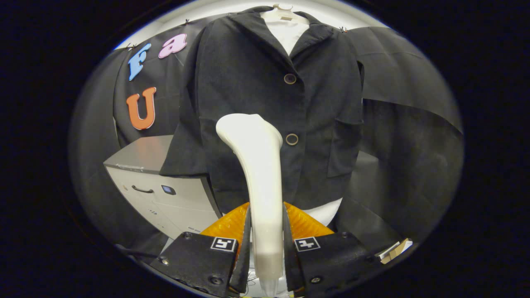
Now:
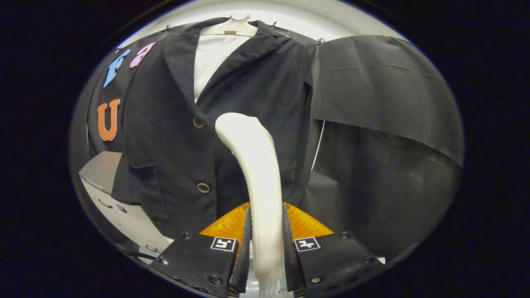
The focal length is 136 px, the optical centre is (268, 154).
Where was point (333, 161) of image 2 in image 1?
[375, 138]
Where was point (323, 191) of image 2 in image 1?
[365, 169]
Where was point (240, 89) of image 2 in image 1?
[310, 64]
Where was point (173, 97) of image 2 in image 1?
[257, 65]
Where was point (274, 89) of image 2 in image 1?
[333, 66]
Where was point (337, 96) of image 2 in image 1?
[373, 77]
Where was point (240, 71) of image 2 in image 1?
[308, 51]
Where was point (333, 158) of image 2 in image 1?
[375, 135]
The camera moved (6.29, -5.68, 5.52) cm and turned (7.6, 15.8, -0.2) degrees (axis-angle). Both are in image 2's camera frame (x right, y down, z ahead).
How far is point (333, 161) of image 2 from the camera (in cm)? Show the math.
Match in image 1: (375, 138)
Lens distortion: too large to triangulate
Estimated depth ≈ 68.2 cm
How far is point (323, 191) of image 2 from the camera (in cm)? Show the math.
Match in image 1: (365, 169)
Lens distortion: too large to triangulate
Estimated depth ≈ 72.6 cm
